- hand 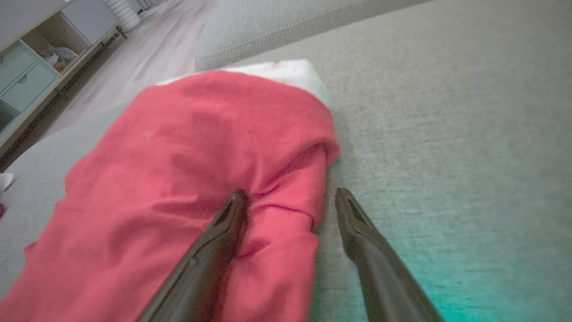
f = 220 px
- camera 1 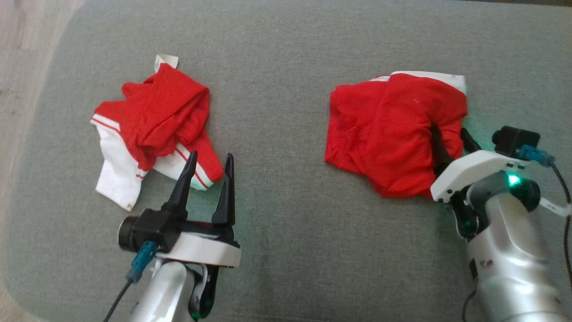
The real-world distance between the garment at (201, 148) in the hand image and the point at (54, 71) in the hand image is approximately 96 inches.
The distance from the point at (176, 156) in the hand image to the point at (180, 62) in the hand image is 62 inches.
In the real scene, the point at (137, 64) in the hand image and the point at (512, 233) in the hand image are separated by 86 inches, point to point.
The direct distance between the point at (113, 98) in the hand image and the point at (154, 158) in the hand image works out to 70 inches.
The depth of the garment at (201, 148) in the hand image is 4 inches.
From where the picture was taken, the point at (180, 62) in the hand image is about 53 inches away.
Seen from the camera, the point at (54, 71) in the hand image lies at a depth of 63 inches.
